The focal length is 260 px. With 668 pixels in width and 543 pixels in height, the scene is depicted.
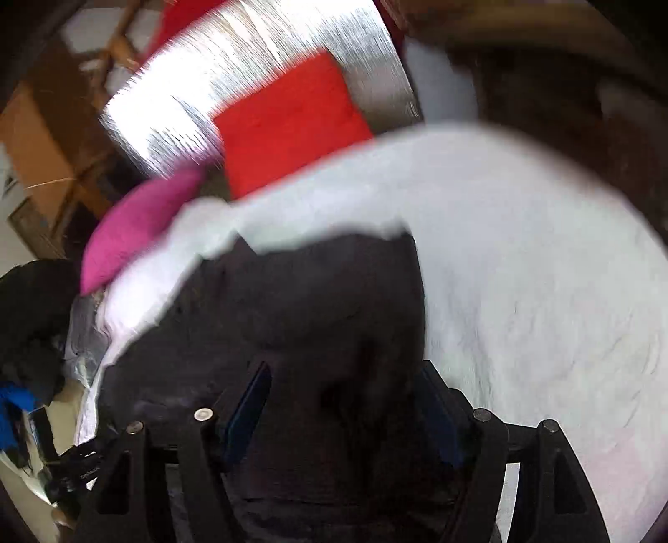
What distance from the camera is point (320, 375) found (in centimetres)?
15.8

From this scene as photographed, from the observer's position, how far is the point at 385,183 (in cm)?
32.7

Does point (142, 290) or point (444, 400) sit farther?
point (142, 290)

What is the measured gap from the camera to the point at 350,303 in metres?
0.19

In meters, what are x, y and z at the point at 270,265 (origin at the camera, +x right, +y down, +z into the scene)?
(-0.071, -0.030, 0.265)

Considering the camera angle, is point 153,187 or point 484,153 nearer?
point 484,153

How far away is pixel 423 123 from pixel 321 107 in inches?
14.29

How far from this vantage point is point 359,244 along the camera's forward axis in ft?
0.73

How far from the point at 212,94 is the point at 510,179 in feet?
2.71

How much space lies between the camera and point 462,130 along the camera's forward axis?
0.37 metres

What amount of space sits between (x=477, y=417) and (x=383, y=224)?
231 millimetres

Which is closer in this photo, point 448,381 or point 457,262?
point 448,381

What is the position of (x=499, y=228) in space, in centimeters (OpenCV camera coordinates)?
(15.4, -6.2, 20.5)

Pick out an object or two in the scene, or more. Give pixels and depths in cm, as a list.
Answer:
- white cover (542, 293): 15.2 cm

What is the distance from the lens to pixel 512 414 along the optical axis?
0.12 m

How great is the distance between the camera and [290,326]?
0.649ft

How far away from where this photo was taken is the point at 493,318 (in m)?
0.16

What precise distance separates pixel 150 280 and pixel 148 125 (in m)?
0.61
